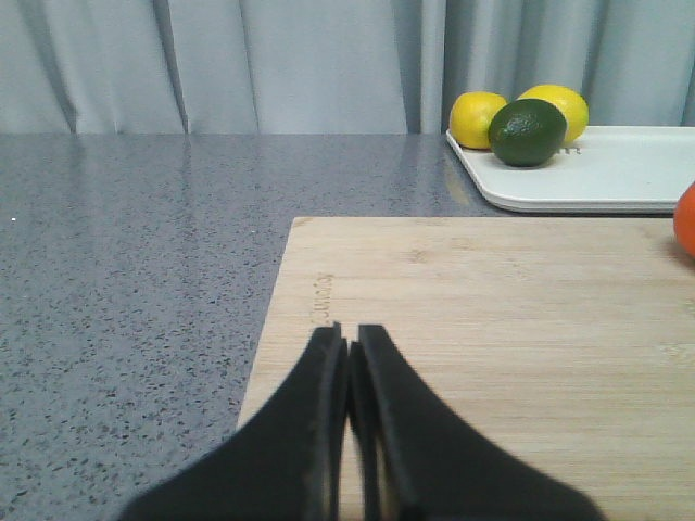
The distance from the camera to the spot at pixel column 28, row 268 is 33.9 centimeters.
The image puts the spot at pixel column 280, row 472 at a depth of 6.4 centimeters.
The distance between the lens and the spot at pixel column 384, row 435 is 7.5 centimeters.
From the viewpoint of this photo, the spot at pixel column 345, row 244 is 33.3 centimeters away.
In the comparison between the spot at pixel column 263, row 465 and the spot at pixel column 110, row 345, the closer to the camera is the spot at pixel column 263, row 465.
